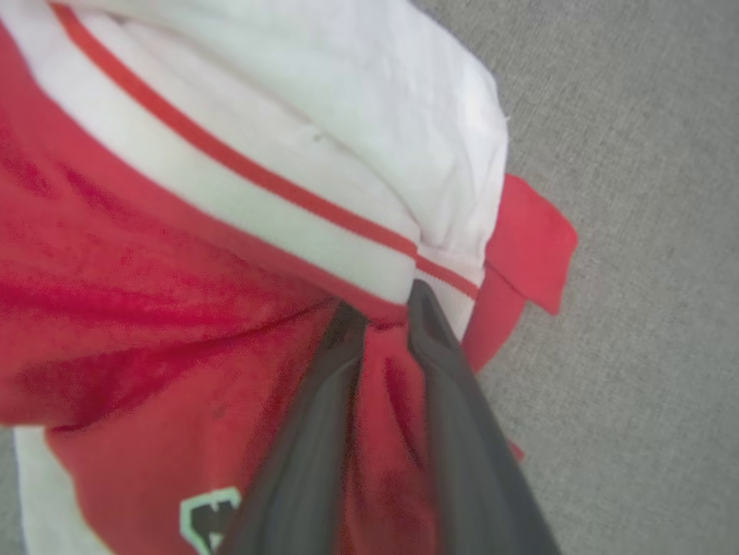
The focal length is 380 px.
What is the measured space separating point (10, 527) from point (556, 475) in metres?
0.167

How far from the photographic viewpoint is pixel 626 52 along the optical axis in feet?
0.442

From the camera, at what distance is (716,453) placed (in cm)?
12.8

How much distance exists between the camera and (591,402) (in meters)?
0.123

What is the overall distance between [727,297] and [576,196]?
0.247 feet

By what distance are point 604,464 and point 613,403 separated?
0.021 meters

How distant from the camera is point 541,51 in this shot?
131 mm

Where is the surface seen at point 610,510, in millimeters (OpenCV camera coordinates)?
(83, 81, 121)

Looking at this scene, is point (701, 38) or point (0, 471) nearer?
point (0, 471)

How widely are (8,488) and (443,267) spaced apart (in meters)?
0.142

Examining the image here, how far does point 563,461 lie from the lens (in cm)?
12.0

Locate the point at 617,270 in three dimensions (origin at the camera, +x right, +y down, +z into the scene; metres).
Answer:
(0.089, -0.002, 0.127)

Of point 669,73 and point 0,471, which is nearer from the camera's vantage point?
point 0,471

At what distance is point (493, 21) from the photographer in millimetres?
132

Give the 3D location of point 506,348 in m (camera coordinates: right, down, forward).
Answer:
(0.045, 0.023, 0.121)

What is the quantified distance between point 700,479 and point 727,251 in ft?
0.289

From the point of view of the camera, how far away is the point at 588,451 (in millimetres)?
121

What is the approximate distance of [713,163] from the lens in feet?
0.441

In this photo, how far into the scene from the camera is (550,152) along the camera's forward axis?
128 millimetres

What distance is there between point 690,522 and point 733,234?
0.112 m
